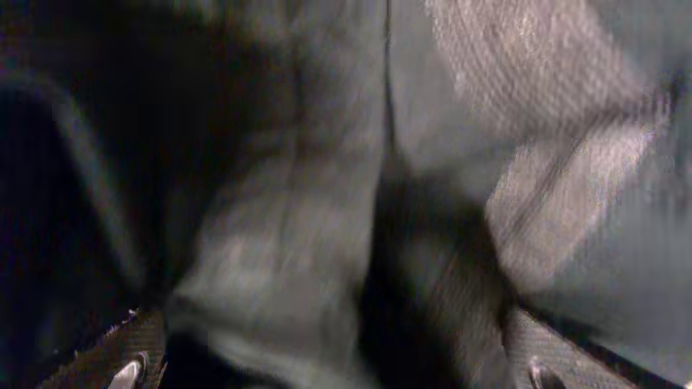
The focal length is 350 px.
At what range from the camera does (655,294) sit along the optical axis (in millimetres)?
82

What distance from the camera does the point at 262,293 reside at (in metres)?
0.099

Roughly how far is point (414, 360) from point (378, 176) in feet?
0.186

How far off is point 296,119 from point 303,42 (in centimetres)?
2.3

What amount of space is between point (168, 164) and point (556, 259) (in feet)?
0.382

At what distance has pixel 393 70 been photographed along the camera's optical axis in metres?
0.096

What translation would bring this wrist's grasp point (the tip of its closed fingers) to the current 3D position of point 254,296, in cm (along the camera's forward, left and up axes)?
(0.5, 2.5, 0.6)

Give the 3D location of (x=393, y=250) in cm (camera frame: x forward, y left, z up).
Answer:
(10.4, -1.5, -1.7)

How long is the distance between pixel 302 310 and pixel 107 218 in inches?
2.64

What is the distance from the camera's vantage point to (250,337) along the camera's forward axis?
100 mm

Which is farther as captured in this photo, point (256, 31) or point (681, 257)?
point (256, 31)

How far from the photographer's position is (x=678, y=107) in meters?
0.071

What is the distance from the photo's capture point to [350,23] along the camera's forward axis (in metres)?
0.097

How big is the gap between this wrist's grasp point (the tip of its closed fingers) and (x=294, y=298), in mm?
15

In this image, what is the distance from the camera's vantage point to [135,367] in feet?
0.263

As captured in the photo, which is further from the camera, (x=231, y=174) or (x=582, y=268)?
(x=231, y=174)

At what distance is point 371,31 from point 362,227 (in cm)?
5.4

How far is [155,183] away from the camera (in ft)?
0.365

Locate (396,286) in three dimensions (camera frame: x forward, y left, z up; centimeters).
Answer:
(10.5, -1.6, -2.8)

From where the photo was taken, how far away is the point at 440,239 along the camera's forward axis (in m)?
0.103

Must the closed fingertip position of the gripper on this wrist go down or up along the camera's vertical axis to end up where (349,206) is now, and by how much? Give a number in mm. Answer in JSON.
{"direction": "up", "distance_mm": 31}

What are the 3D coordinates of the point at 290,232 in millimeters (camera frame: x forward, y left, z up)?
(101, 15, -11)

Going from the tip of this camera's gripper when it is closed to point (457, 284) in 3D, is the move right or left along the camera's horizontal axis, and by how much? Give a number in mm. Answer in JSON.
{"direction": "right", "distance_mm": 35}

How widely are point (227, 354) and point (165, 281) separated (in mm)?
30
